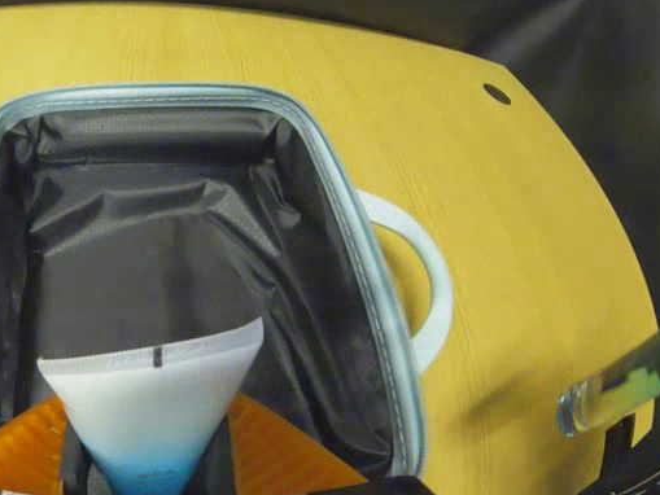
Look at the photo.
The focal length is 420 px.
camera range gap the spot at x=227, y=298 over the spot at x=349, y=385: 3.6 centimeters.
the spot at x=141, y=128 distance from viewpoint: 26.2 centimeters.
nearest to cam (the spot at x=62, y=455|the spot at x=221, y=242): The spot at x=62, y=455.
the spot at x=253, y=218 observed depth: 29.4 centimeters.
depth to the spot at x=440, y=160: 44.0 centimeters.
